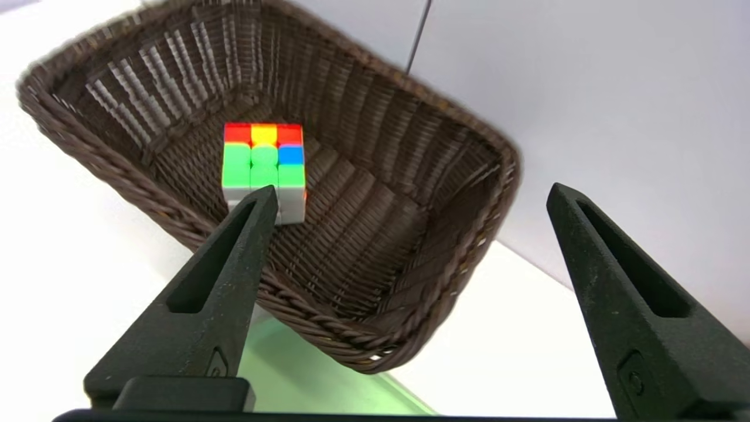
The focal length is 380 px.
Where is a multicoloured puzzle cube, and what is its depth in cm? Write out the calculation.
Position in the image: (264, 167)
Endpoints: (222, 173), (305, 175)
Span in the image = √((305 - 222)² + (175 - 173)²) = 83 px
Physical span ≈ 5.4 cm
Depth = focal length · physical span / span in the image = 380 · 5.4 / 83 = 24.7 cm
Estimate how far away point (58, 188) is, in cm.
30.2
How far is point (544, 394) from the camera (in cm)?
29.0
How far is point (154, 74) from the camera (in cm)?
29.5
